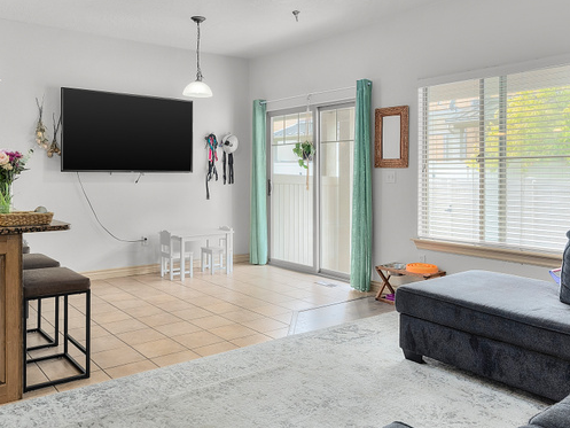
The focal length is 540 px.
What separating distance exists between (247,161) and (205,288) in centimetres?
217

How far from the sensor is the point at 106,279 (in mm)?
5869

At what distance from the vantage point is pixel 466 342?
318 cm

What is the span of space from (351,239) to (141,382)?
3.12m

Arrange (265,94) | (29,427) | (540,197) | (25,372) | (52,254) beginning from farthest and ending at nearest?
(265,94) > (52,254) > (540,197) > (25,372) > (29,427)

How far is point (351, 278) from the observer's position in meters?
5.65

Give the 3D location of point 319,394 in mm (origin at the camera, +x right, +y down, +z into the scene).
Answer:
(169, 944, 2977)

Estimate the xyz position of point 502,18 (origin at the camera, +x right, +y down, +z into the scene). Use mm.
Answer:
(1717, -1560, 4370)

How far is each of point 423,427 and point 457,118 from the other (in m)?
2.88

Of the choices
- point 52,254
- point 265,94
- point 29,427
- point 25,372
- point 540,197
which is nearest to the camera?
point 29,427

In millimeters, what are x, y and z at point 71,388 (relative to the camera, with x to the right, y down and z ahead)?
(-1184, 954, 2988)

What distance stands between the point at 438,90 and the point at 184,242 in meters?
3.08

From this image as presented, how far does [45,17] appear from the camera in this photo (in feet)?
16.5

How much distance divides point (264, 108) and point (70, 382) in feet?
14.8

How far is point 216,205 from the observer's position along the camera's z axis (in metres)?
6.91

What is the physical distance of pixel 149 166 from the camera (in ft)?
20.2

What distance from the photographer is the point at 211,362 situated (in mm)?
3394

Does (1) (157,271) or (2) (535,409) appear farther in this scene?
(1) (157,271)

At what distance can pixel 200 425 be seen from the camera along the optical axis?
8.50 ft

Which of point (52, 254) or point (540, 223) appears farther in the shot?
point (52, 254)

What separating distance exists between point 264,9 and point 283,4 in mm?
241

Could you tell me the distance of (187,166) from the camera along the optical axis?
6.50 meters

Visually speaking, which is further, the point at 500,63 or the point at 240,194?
the point at 240,194
